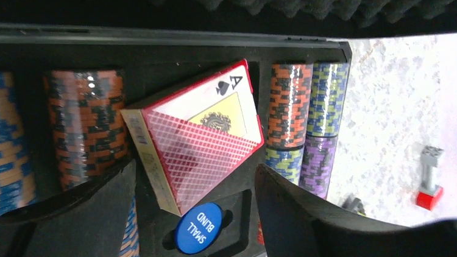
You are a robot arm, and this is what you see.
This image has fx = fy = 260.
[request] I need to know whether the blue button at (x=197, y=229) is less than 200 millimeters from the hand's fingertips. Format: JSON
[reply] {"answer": true}
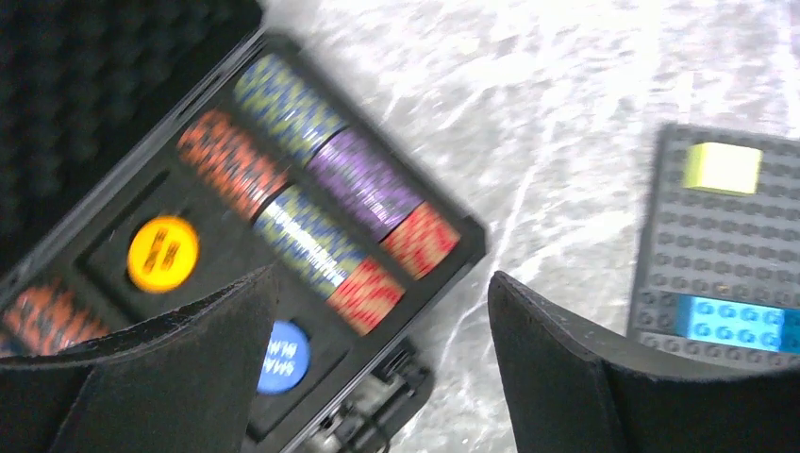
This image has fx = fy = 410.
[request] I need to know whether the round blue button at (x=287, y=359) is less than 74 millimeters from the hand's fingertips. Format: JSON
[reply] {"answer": false}
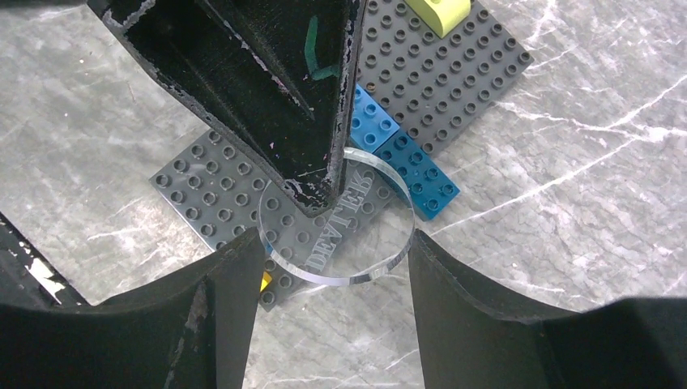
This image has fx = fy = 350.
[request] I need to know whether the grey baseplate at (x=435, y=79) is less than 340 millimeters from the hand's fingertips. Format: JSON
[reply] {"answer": true}
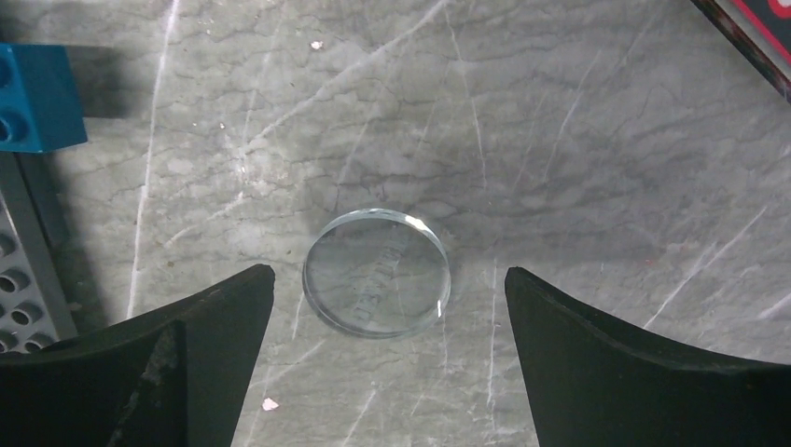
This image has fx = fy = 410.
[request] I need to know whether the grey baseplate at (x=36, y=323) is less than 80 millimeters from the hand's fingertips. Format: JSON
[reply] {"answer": false}
